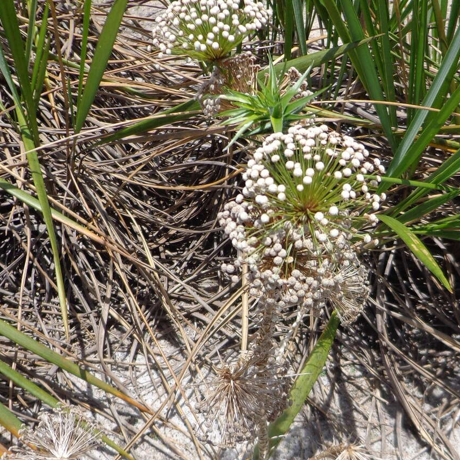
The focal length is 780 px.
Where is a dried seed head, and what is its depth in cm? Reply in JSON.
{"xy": [307, 215], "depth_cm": 36.9}
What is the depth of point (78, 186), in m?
0.590
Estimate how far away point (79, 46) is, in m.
0.683
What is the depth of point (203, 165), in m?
0.637
